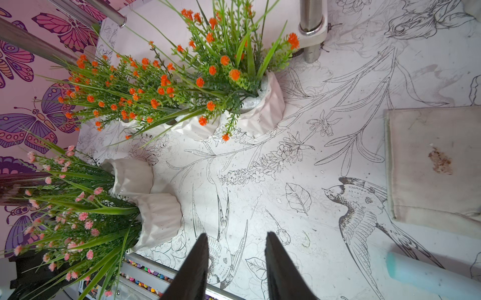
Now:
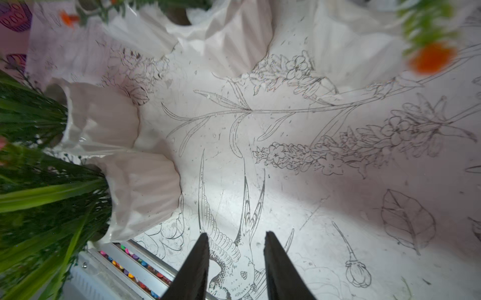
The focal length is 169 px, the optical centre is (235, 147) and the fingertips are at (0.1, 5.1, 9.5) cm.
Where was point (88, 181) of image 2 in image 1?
[129, 208]
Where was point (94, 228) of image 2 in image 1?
[133, 235]
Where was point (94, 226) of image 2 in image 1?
[133, 234]
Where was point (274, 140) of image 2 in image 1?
[229, 169]
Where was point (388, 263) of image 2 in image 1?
[295, 225]
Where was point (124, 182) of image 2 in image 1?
[147, 208]
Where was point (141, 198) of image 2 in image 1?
[157, 217]
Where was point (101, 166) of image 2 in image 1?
[135, 201]
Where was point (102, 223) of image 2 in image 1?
[136, 234]
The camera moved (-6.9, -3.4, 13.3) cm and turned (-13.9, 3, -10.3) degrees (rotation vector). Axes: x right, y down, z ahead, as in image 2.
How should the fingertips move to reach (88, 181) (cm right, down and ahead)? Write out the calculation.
In image 1: (129, 208)
Lens distortion: small, but non-square pixels can throw off triangulation
Depth by eye ≈ 14.4 cm
Right of the camera ≈ -12.6 cm
Down from the camera ≈ 2.7 cm
Offset = (right, down, depth) - fingertips = (-12.6, 2.7, 14.4) - (0.1, 5.1, 9.5) = (-12.7, -2.4, 4.9) cm
Would the fingertips close on that exact spot? no
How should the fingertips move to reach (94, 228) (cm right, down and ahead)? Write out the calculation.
In image 1: (133, 235)
Lens distortion: small
With the camera's turn undone = (133, 235) rotated by (13.9, -3, 10.3) degrees = (119, 171)
Parallax in y = 171 - 228 = -57 px
Pixels from centre = 171 - 147 = 24 px
Depth = (focal length * move down - pixels from centre * move ahead) / parallax = (169 * (-3.4) - 24 * 13.3) / (-57) = (-574.6 - 319.2) / (-57) = -893.8 / (-57) = 15.7 cm
Right of the camera ≈ -13.2 cm
Down from the camera ≈ 7.1 cm
Offset = (right, down, depth) - fingertips = (-13.2, 7.1, 15.7) - (0.1, 5.1, 9.5) = (-13.3, 2.0, 6.2) cm
Would the fingertips close on that exact spot? no
